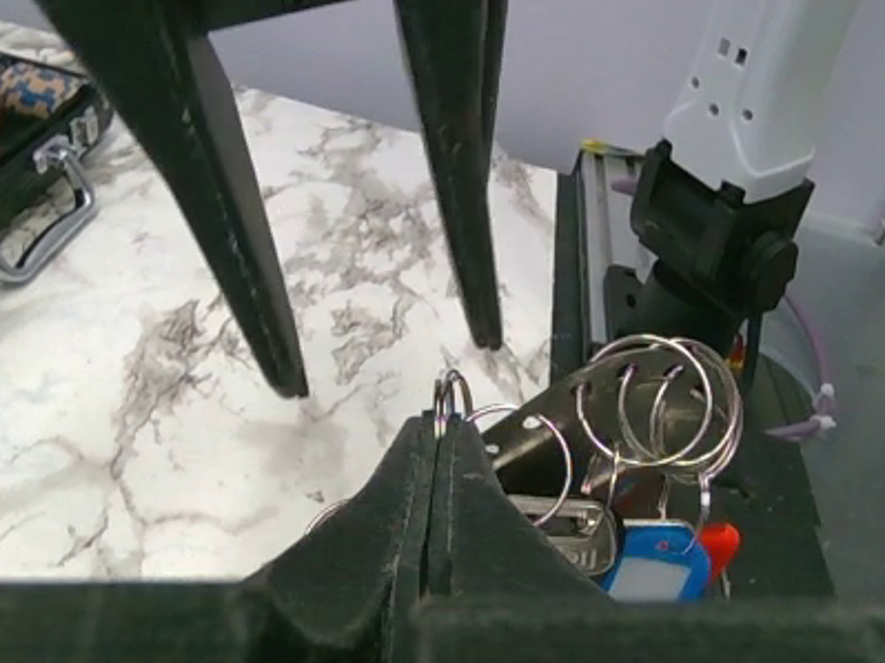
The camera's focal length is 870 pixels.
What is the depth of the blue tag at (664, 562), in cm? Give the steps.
Physical size ≈ 1.8 cm
Edge pixels: (616, 564), (707, 561)
Size in pixels = √((707 - 616)² + (564 - 561)²) = 91 px
Depth = focal length × physical size / size in pixels = 870 × 1.8 / 91 = 17.2 cm
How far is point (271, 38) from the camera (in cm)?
72.9
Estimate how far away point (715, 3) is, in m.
0.40
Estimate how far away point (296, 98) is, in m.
0.76
